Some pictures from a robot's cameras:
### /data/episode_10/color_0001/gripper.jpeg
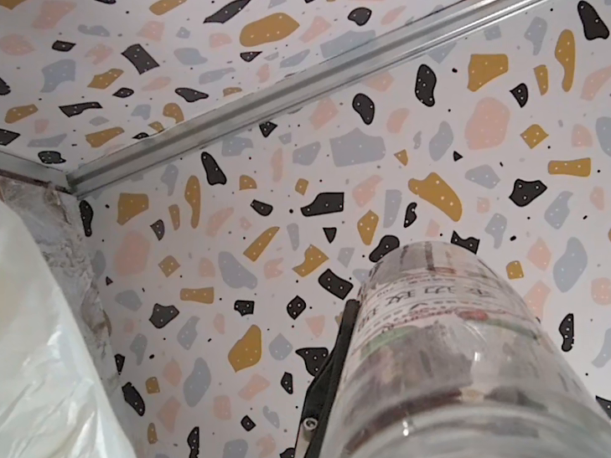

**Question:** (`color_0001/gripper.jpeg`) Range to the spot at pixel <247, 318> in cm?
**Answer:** 72.8 cm

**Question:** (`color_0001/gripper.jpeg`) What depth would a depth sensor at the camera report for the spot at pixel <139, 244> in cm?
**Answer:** 76.2 cm

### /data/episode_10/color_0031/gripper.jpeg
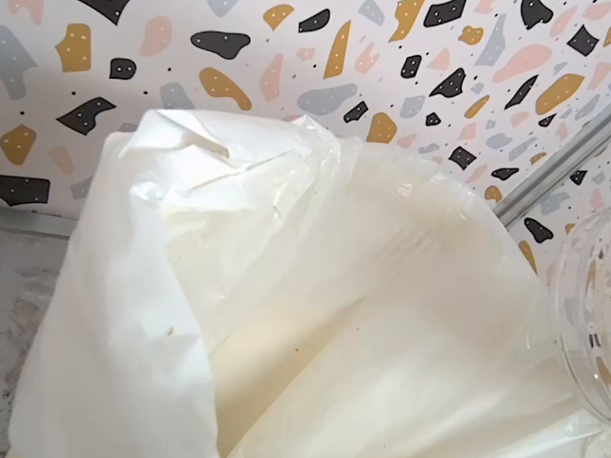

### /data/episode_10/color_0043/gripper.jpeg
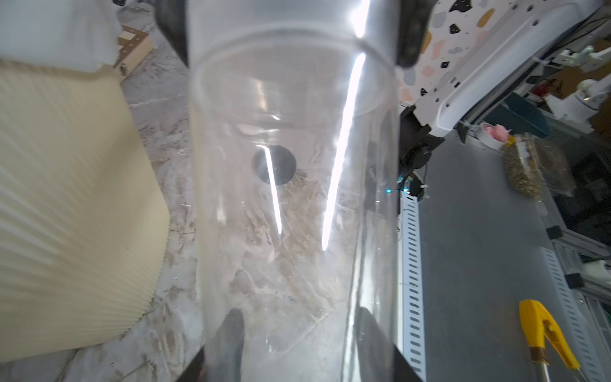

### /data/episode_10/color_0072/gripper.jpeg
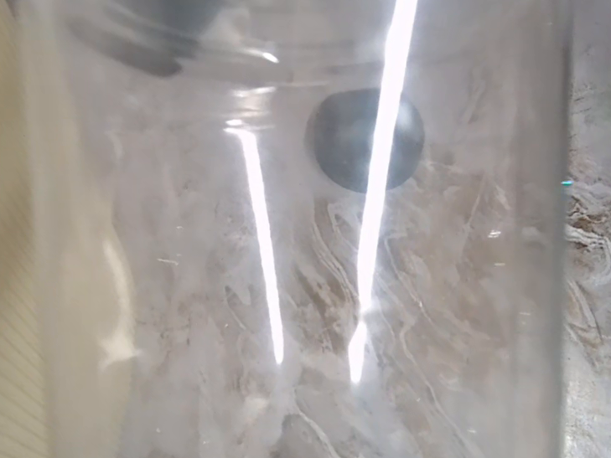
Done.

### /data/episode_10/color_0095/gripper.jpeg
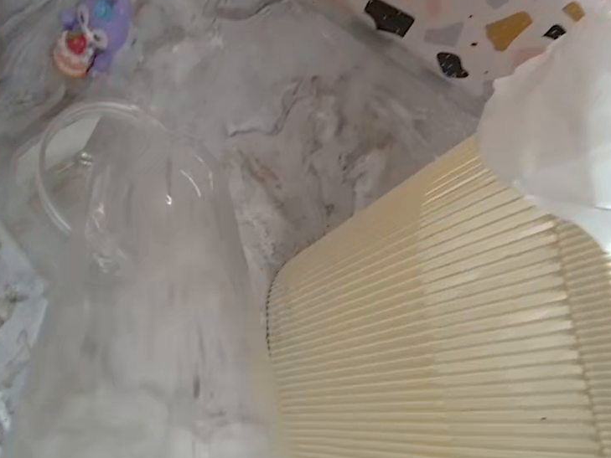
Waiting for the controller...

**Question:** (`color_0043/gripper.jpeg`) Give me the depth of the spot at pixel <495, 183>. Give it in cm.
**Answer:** 61.7 cm

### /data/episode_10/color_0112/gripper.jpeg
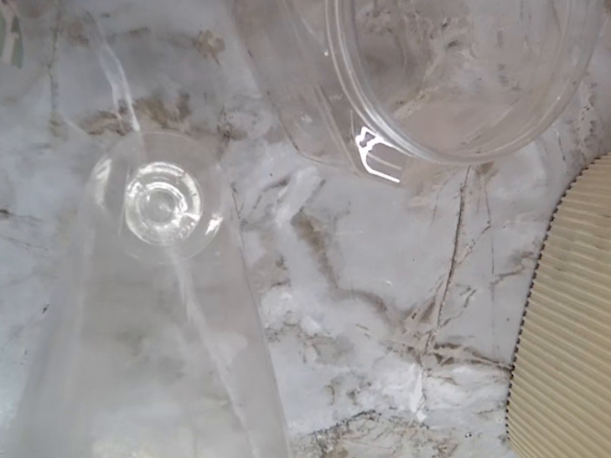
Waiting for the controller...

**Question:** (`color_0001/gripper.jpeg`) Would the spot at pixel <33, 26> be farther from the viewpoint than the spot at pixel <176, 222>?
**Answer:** no

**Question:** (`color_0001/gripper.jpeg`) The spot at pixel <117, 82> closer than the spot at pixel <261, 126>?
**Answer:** yes

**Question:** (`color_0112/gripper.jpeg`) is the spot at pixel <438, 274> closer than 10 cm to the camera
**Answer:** no

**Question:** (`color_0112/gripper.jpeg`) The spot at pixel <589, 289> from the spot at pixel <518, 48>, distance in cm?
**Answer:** 11.9 cm

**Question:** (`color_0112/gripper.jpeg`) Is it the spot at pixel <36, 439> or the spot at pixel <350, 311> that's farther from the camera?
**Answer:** the spot at pixel <350, 311>

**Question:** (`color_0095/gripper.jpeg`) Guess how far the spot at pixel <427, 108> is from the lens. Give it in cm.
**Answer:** 63.6 cm

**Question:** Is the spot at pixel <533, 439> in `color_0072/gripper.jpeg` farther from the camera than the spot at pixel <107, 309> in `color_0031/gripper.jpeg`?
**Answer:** yes

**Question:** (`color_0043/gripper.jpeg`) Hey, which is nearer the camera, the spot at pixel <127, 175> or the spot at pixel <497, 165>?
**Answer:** the spot at pixel <127, 175>

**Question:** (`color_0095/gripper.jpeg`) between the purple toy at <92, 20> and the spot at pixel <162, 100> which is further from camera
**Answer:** the spot at pixel <162, 100>

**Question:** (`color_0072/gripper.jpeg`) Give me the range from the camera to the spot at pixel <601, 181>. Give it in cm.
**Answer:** 42.8 cm

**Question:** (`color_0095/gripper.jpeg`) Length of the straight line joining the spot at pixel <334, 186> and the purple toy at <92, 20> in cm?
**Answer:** 24.1 cm

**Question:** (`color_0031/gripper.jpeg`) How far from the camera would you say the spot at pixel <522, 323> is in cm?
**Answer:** 29.3 cm

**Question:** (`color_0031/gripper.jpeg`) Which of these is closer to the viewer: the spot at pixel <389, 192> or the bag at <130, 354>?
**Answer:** the bag at <130, 354>

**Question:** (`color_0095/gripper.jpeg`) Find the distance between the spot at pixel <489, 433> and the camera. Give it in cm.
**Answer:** 25.0 cm

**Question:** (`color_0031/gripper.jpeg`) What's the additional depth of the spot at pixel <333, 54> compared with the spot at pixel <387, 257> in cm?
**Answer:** 23.0 cm

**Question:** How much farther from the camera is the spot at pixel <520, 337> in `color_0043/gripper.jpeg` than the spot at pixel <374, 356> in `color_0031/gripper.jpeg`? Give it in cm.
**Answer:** 8.5 cm

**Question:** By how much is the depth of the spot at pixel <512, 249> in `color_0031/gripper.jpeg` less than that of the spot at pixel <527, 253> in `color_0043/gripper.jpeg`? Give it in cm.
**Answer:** 21.2 cm

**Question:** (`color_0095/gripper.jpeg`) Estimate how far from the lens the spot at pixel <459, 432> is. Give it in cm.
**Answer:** 26.8 cm

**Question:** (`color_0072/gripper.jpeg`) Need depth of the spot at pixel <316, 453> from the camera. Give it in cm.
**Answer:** 28.0 cm

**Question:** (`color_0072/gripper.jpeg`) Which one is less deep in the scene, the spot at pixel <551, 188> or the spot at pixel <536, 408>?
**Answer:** the spot at pixel <536, 408>

